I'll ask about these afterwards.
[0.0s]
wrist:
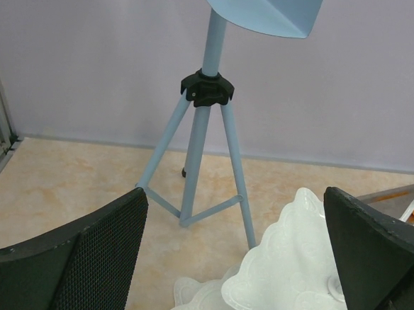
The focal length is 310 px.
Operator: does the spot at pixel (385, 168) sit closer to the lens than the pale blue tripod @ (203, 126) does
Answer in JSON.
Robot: {"result": false}
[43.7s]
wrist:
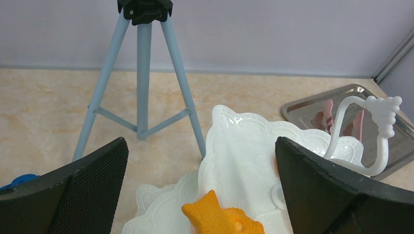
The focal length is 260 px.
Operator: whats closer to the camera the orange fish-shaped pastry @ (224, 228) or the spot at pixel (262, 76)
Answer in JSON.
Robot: {"result": "orange fish-shaped pastry @ (224, 228)"}
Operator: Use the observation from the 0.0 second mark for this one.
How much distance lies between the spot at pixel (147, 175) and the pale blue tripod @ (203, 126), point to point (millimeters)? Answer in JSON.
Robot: {"result_mm": 97}
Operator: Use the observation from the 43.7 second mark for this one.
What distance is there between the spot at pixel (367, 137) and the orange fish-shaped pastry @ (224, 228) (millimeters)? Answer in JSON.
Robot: {"result_mm": 632}
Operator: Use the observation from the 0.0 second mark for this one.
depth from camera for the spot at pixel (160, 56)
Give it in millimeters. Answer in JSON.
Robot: {"result_mm": 602}
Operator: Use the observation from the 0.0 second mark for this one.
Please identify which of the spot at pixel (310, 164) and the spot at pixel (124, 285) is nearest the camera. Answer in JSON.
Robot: {"result": "spot at pixel (124, 285)"}
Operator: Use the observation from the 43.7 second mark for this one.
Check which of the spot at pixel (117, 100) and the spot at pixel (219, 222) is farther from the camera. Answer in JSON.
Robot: {"result": "spot at pixel (117, 100)"}
